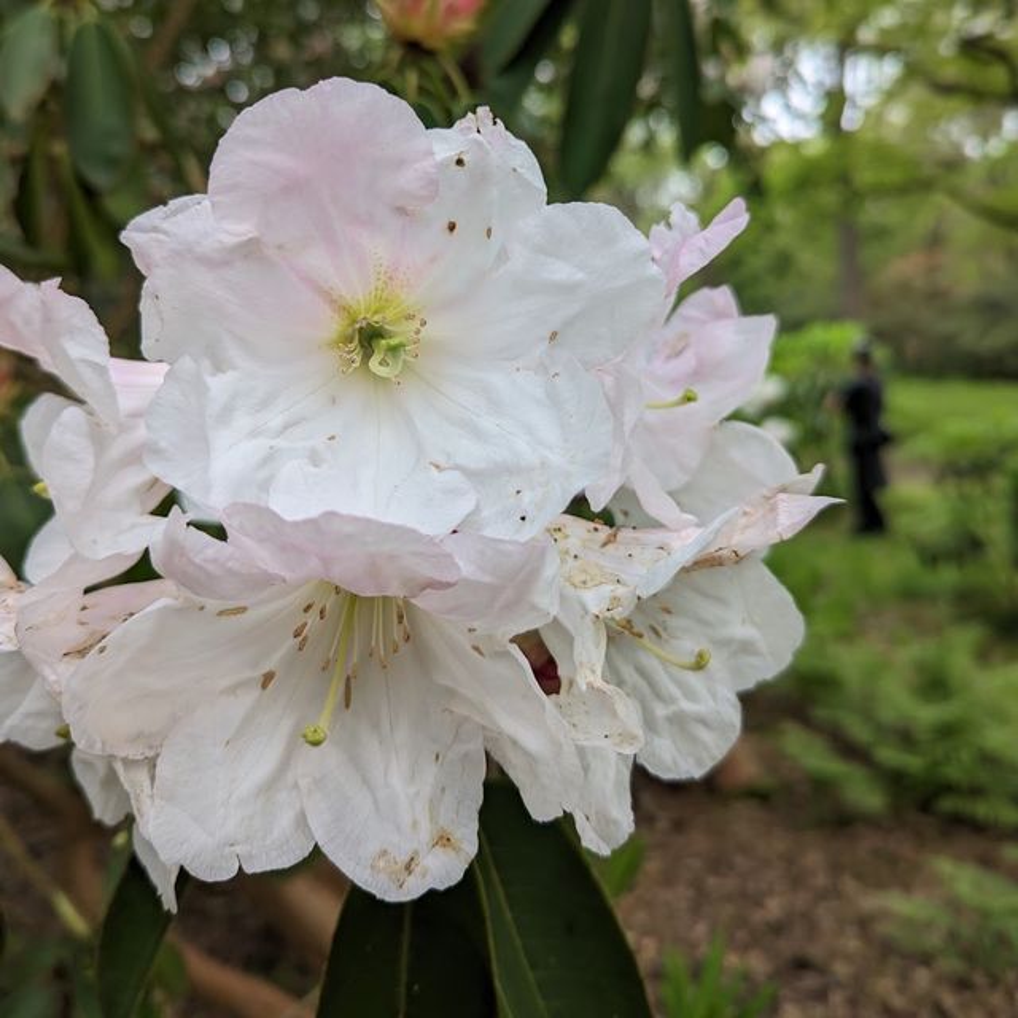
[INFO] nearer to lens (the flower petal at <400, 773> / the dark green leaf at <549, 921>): The flower petal
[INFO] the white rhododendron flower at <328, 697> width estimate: 77 millimetres
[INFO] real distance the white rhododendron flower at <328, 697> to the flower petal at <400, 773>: 18 millimetres
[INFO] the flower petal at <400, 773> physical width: 30 millimetres
